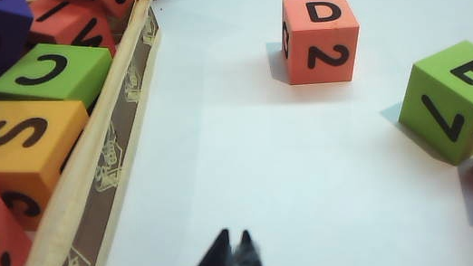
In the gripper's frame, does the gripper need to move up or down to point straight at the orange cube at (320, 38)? To aim directly at the orange cube at (320, 38), the end effector must shift, in its own frame, down.
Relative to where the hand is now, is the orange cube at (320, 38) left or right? From the hand's current position, the orange cube at (320, 38) is to the right.
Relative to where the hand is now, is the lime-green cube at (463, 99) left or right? From the hand's current position, the lime-green cube at (463, 99) is to the right.
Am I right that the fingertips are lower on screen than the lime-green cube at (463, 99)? Yes.
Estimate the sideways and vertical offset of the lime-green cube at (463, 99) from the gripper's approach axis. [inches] The alignment correction needed for the lime-green cube at (463, 99) in the gripper's own frame is 4.6 in right and 1.7 in down.
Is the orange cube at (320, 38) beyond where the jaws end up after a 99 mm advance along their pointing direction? Yes.
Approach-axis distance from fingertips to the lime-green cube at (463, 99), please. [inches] To be level with the lime-green cube at (463, 99), the gripper must still advance 5.4 in.
